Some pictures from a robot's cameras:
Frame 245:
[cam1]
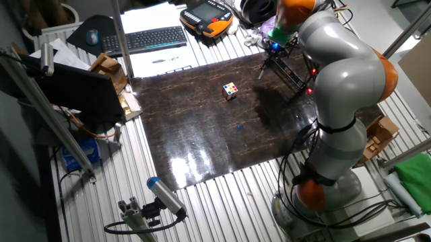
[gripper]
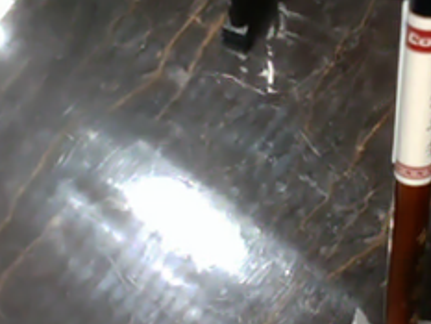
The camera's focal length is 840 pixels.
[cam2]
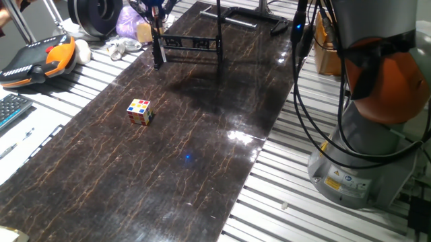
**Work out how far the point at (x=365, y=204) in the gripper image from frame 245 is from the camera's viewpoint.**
433 mm

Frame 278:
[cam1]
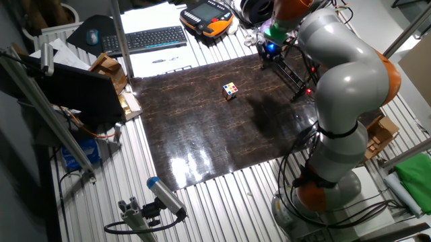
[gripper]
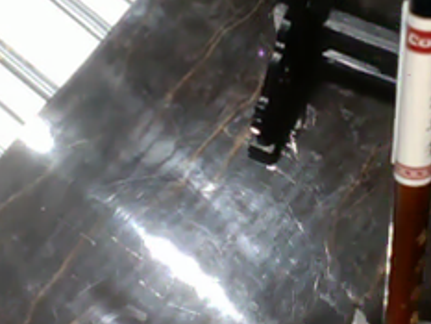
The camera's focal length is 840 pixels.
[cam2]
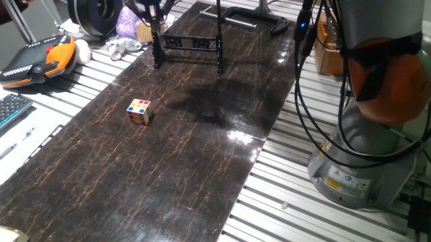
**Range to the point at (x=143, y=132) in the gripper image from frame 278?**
456 mm

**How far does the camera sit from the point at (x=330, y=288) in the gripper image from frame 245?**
430 mm

